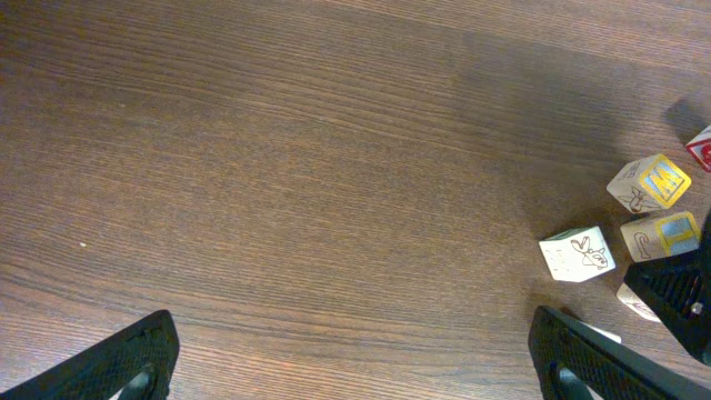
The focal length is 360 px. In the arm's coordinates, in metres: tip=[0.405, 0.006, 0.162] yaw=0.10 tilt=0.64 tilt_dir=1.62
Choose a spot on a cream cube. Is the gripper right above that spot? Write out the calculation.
Cream cube: at (576, 251)
Where the gripper would land: (345, 290)
Error right in the image ≈ 0.156 m
Error up in the image ≈ 0.029 m
Image right, in the arm's axes = (cos(yaw), sin(yaw)) = (cos(0.10), sin(0.10)) = (0.995, 0.100)
Image up, in the arm's axes = (-sin(yaw), cos(yaw)) = (-0.100, 0.995)
Move = error right · image right + error up · image up = 0.156 · (0.995, 0.100) + 0.029 · (-0.100, 0.995) = (0.152, 0.044) m
New position = tip + move = (0.405, 0.006) + (0.152, 0.044) = (0.557, 0.050) m
Length of the move = √(0.152² + 0.044²) = 0.158 m
Lined up (within 0.02 m)? 0.158 ≥ 0.02, so no
